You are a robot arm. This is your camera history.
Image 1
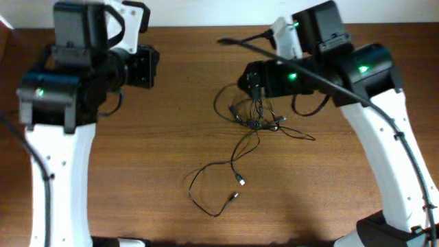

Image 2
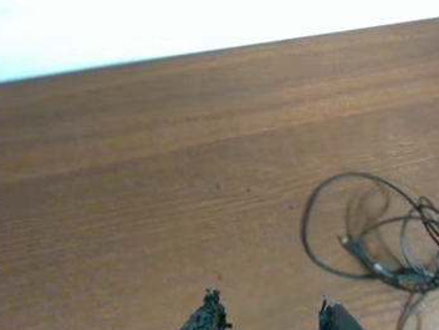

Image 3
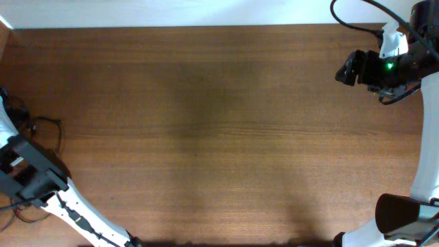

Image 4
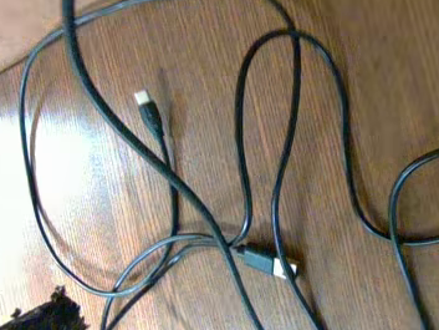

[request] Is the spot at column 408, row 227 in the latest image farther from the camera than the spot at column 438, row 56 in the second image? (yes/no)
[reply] no
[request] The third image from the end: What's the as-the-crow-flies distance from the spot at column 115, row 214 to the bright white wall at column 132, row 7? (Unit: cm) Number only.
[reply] 25.6
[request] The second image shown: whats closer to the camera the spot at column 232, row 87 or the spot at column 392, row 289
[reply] spot at column 392, row 289
